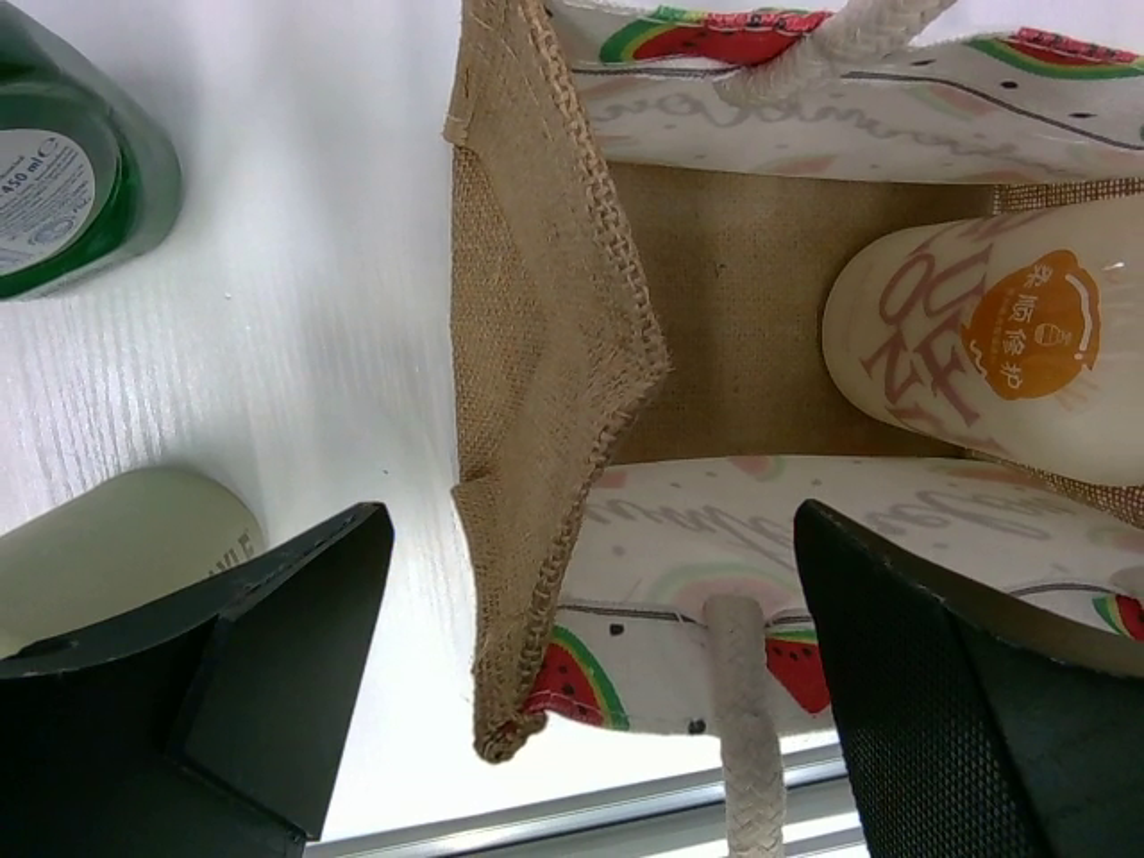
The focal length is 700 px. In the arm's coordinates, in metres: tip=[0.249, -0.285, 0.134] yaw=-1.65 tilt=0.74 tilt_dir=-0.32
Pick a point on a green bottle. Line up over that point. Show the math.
Green bottle: pixel (90, 170)
Spot straight below the gripper: (522, 434)
Offset right in the picture ~ -0.113 m
Offset up in the picture ~ 0.079 m
Picture right, in the arm's axes = (cos(yaw), sin(yaw)) = (cos(-1.65), sin(-1.65)) = (-0.079, -0.997)
Picture up, in the arm's axes = (-sin(yaw), cos(yaw)) = (0.997, -0.079)
Move = offset right * picture right + offset up * picture up = -0.113 * (-0.079, -0.997) + 0.079 * (0.997, -0.079) = (0.088, 0.106) m
Goal = tip + move = (0.249, -0.285) + (0.088, 0.106) = (0.337, -0.179) m
Distance to move = sqrt(0.088**2 + 0.106**2) = 0.138 m
Lined up to begin with (within 0.02 m)? 0.138 >= 0.02, so no
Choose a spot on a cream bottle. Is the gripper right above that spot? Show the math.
Cream bottle: pixel (987, 335)
Spot straight below the gripper: (522, 434)
Offset right in the picture ~ 0.112 m
Offset up in the picture ~ 0.037 m
Picture right, in the arm's axes = (cos(yaw), sin(yaw)) = (cos(-1.65), sin(-1.65)) = (-0.079, -0.997)
Picture up, in the arm's axes = (-sin(yaw), cos(yaw)) = (0.997, -0.079)
Move = offset right * picture right + offset up * picture up = 0.112 * (-0.079, -0.997) + 0.037 * (0.997, -0.079) = (0.028, -0.115) m
Goal = tip + move = (0.249, -0.285) + (0.028, -0.115) = (0.277, -0.400) m
Distance to move = sqrt(0.028**2 + (-0.115)**2) = 0.118 m
Lined up (within 0.02 m)? 0.118 >= 0.02, so no
